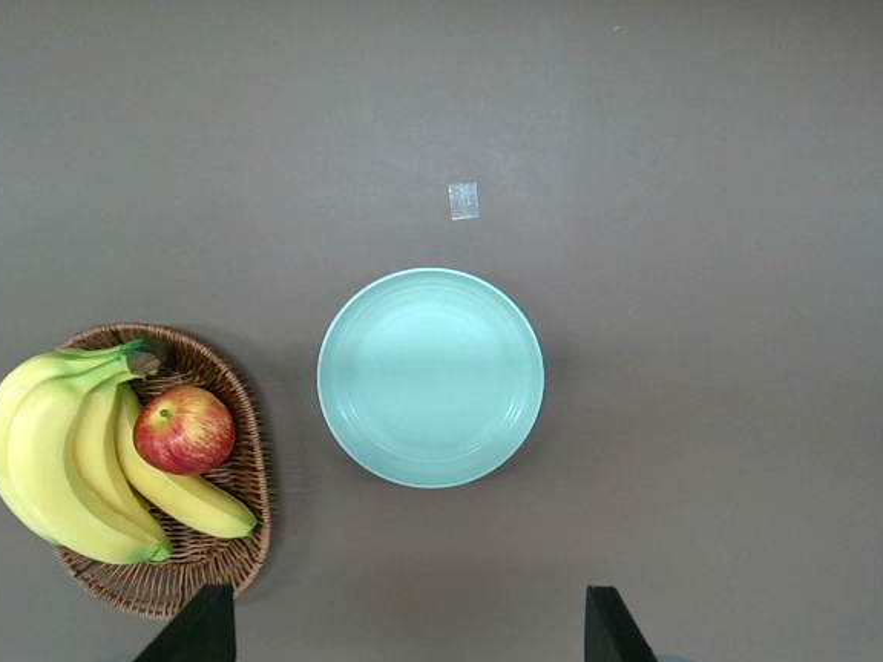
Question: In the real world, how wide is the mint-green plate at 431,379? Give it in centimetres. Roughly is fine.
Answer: about 20 cm

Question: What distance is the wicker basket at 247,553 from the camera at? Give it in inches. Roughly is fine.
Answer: about 22 in

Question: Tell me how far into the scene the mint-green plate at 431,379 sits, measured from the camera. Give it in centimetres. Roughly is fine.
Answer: about 54 cm

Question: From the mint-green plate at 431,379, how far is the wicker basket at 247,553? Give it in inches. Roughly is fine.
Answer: about 9 in

